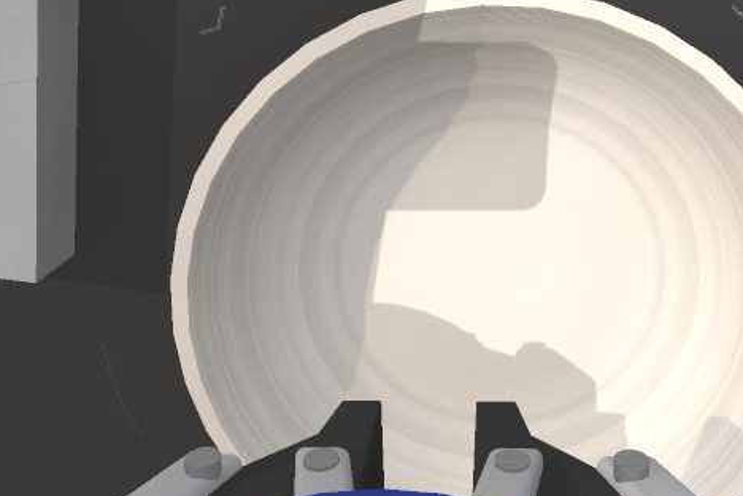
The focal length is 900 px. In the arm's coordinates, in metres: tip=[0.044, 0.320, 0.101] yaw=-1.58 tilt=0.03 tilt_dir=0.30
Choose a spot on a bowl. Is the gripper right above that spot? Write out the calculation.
Bowl: pixel (504, 247)
Where the gripper would land: (451, 309)
Gap right in the image ≈ 0.011 m
Gap up in the image ≈ 0.014 m
Image right, in the arm's axes = (cos(yaw), sin(yaw)) = (cos(-1.58), sin(-1.58)) = (-0.009, -1.000)
Image up, in the arm's axes = (-sin(yaw), cos(yaw)) = (1.000, -0.009)
Move = gap right × image right + gap up × image up = 0.011 × (-0.009, -1.000) + 0.014 × (1.000, -0.009) = (0.014, -0.011) m
Goal = tip + move = (0.044, 0.320) + (0.014, -0.011) = (0.058, 0.309) m
Distance to move = √(0.014² + (-0.011)²) = 0.018 m
Lined up (within 0.02 m)? 0.018 < 0.02, so yes
